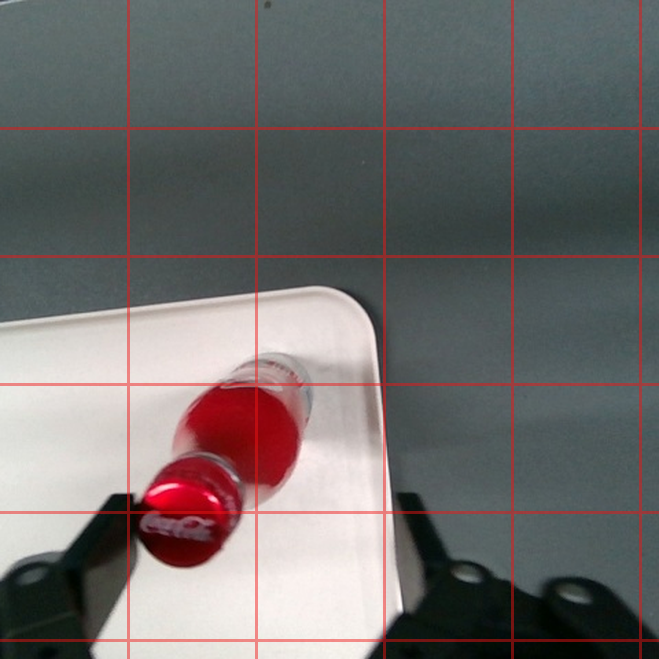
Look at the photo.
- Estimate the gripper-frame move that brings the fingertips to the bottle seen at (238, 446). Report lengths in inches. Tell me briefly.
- It needs 0.4 inches left, 0.3 inches up and 1.5 inches forward.
